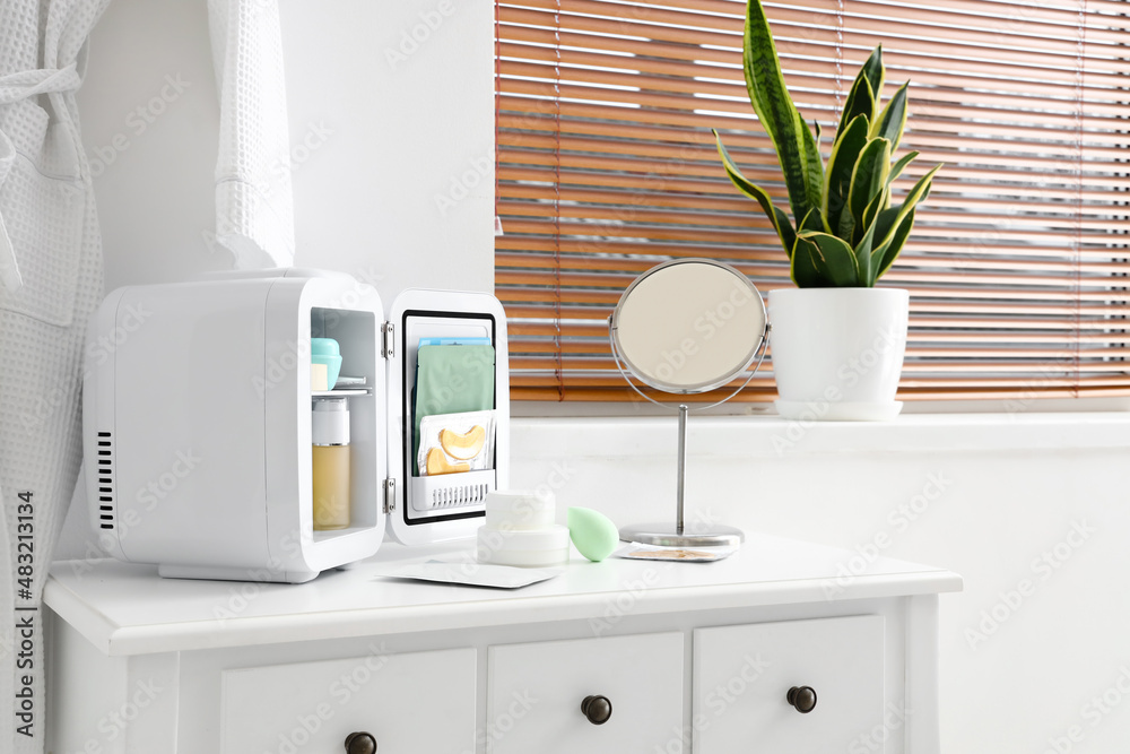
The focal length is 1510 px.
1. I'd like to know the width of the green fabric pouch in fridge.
The breadth of the green fabric pouch in fridge is about 0.3 ft.
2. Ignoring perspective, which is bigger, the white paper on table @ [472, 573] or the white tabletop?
For the white paper on table @ [472, 573] versus the white tabletop, the larger object is the white tabletop.
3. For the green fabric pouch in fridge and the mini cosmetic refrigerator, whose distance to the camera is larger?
When the green fabric pouch in fridge and the mini cosmetic refrigerator are compared by camera distance, the farther is the green fabric pouch in fridge.
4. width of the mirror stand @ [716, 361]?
From the image, the width of the mirror stand @ [716, 361] is estimated at 0.5 ft.
